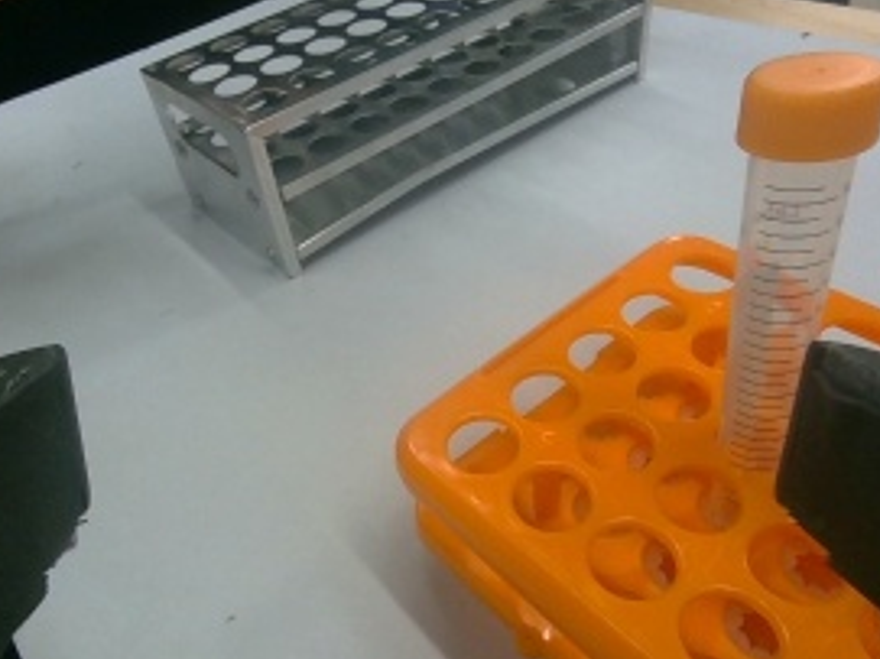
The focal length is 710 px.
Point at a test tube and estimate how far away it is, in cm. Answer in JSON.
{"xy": [813, 108], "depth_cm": 10.9}
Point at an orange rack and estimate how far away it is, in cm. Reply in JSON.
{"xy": [625, 543], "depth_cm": 15.2}
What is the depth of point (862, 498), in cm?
7.8
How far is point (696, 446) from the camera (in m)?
0.163
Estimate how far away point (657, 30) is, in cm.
43.8
